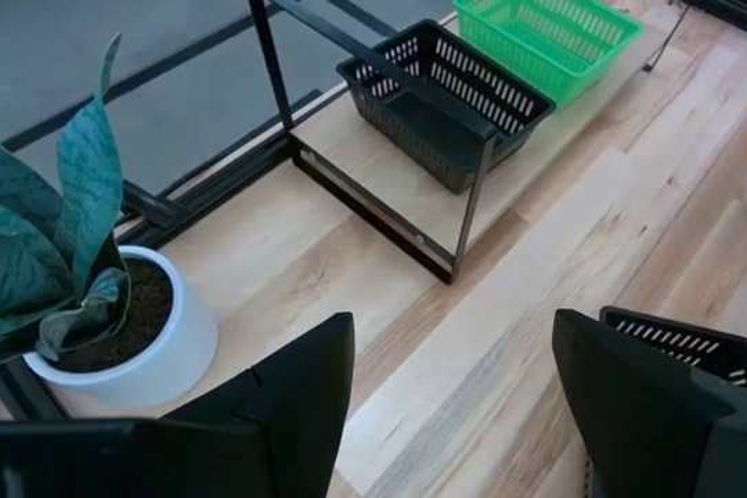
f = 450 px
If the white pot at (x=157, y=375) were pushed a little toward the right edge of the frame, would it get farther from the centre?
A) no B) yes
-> A) no
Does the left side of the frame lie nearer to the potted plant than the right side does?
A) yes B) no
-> A) yes
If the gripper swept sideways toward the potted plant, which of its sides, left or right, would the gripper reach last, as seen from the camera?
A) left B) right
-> A) left
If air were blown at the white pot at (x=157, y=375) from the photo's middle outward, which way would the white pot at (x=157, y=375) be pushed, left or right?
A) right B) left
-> B) left
